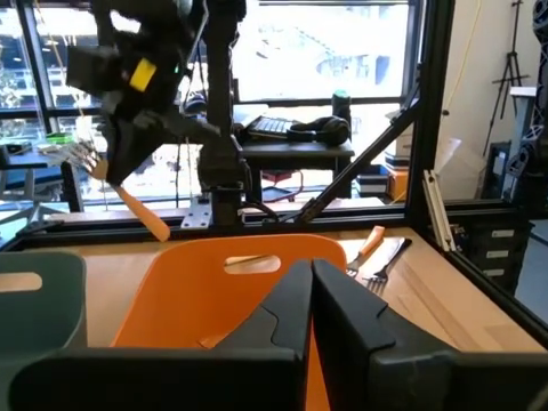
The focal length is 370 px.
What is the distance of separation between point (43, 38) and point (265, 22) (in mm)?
1730

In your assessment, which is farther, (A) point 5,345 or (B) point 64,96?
(B) point 64,96

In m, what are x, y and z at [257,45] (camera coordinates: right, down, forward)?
(-0.139, -1.343, 3.101)

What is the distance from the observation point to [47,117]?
3003mm

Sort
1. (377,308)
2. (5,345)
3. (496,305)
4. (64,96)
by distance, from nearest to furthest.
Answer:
(377,308) → (5,345) → (496,305) → (64,96)

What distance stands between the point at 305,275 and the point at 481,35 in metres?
3.694

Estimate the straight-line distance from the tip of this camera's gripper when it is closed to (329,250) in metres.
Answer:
0.274

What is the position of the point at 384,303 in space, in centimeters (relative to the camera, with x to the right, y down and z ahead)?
(2.3, 2.0, 7.6)

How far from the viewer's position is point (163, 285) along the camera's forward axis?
13.99 inches

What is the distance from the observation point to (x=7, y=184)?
255.0cm

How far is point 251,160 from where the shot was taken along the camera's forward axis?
1.071 m

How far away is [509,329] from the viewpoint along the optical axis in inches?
16.89

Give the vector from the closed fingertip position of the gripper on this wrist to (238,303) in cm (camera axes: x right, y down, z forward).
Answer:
(-5.0, 8.7, 29.5)

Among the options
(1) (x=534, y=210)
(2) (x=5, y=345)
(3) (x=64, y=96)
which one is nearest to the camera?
(2) (x=5, y=345)

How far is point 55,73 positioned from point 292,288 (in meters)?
3.501

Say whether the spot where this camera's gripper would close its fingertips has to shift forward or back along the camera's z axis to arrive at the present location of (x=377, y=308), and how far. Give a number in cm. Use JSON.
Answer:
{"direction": "back", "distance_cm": 3.7}

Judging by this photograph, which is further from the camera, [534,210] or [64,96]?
[64,96]

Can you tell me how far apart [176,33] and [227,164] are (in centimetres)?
29.6

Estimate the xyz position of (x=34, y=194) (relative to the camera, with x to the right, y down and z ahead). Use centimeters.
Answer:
(-172.0, -7.7, 263.6)

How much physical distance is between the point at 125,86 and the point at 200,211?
396 mm

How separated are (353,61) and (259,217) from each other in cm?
291.1

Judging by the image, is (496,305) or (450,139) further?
(450,139)

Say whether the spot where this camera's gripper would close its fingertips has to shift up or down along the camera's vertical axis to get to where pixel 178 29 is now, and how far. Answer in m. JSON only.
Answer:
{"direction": "up", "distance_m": 0.185}

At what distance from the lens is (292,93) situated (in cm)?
325.2

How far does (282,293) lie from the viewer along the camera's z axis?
0.260ft

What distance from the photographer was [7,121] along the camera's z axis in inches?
116.77

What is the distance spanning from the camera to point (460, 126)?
3.287 meters
